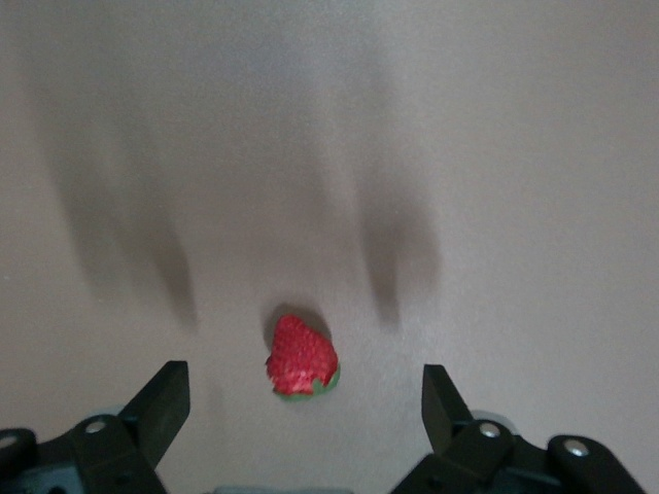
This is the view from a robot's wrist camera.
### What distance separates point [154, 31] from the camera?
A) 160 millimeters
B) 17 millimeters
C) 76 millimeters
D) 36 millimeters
A

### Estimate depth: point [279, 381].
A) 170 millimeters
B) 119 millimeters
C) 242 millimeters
A

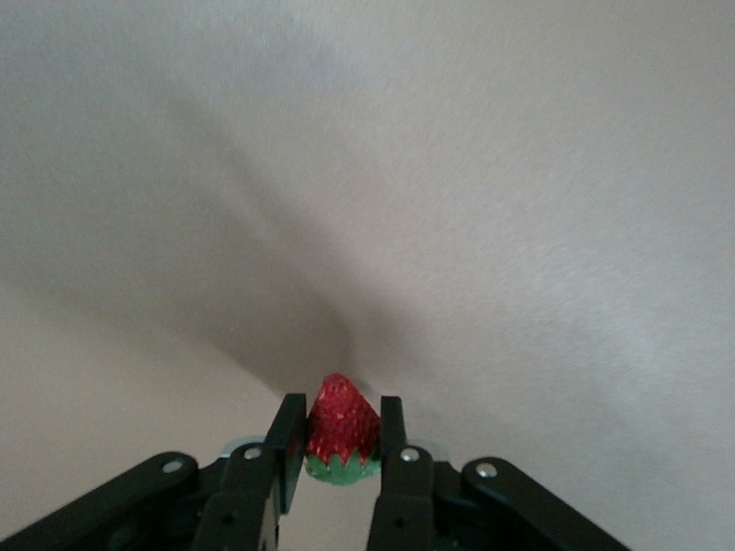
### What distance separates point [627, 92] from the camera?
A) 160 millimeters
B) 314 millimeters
A

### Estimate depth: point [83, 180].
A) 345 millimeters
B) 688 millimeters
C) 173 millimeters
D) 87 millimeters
C

